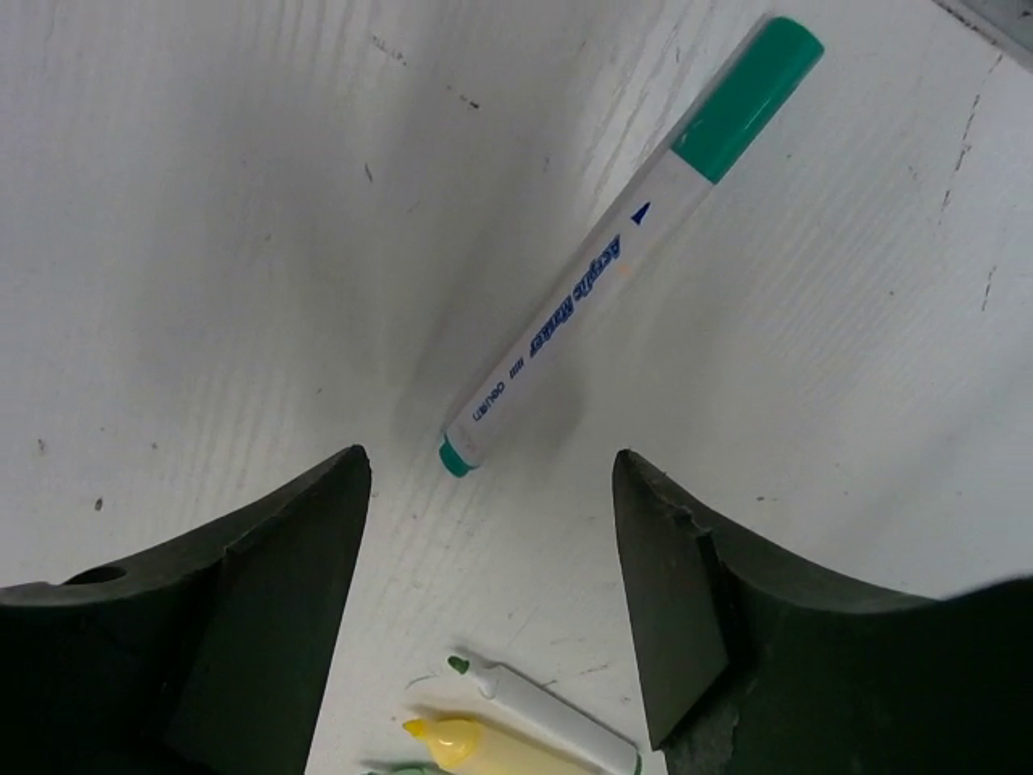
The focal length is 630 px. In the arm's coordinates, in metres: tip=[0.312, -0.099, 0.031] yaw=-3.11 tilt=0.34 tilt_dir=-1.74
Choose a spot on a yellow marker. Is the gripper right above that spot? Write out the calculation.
Yellow marker: at (468, 746)
Spot straight below the gripper: (488, 437)
Offset right in the picture ~ -0.010 m
Offset up in the picture ~ -0.143 m
Picture right, in the arm's axes = (cos(yaw), sin(yaw)) = (cos(-3.11), sin(-3.11)) = (-1.000, -0.032)
Picture up, in the arm's axes = (-sin(yaw), cos(yaw)) = (0.032, -1.000)
Move = offset right * picture right + offset up * picture up = -0.010 * (-1.000, -0.032) + (-0.143) * (0.032, -1.000) = (0.005, 0.143) m
New position = tip + move = (0.312, -0.099) + (0.005, 0.143) = (0.317, 0.044) m
Distance to move = sqrt(0.005**2 + 0.143**2) = 0.143 m
Lined up (within 0.02 m)? 0.143 >= 0.02, so no
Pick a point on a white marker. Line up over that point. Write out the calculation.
White marker: at (669, 186)
Spot straight below the gripper: (488, 437)
Offset right in the picture ~ 0.041 m
Offset up in the picture ~ 0.060 m
Picture right, in the arm's axes = (cos(yaw), sin(yaw)) = (cos(-3.11), sin(-3.11)) = (-1.000, -0.032)
Picture up, in the arm's axes = (-sin(yaw), cos(yaw)) = (0.032, -1.000)
Move = offset right * picture right + offset up * picture up = 0.041 * (-1.000, -0.032) + 0.060 * (0.032, -1.000) = (-0.039, -0.061) m
New position = tip + move = (0.312, -0.099) + (-0.039, -0.061) = (0.273, -0.160) m
Distance to move = sqrt((-0.039)**2 + (-0.061)**2) = 0.072 m
Lined up before moving (within 0.02 m)? 0.072 >= 0.02, so no
